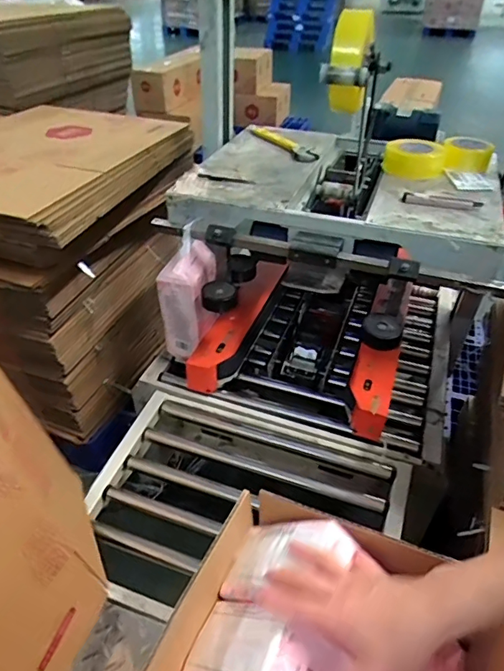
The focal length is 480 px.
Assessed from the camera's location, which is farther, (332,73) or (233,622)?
(332,73)

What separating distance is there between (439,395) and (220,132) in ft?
2.781

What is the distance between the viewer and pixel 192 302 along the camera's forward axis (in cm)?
102.0

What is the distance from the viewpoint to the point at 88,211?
1019 mm

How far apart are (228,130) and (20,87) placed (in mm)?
712

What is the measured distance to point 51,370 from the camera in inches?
50.00

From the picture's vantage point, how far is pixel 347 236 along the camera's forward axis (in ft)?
3.108

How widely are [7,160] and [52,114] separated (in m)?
0.284

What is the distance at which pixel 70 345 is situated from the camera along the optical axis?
124.1cm

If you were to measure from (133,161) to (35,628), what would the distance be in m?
0.948

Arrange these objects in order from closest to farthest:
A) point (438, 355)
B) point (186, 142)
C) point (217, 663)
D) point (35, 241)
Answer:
1. point (217, 663)
2. point (35, 241)
3. point (438, 355)
4. point (186, 142)

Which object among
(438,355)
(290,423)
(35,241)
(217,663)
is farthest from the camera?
(438,355)

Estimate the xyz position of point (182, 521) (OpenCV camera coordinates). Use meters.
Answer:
(-0.131, 0.351, 0.907)

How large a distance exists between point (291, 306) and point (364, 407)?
473 mm

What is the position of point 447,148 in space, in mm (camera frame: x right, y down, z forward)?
(440, -421, 1082)

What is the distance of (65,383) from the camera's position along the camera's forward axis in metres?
1.279

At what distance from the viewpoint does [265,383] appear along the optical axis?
1161mm

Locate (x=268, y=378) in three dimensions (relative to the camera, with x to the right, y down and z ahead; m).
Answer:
(0.040, 0.106, 1.179)

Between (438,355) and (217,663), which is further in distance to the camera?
(438,355)

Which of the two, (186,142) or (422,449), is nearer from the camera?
(422,449)

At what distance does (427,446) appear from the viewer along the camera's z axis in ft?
3.325

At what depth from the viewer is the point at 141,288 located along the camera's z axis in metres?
1.451

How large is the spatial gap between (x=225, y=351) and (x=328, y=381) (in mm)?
273
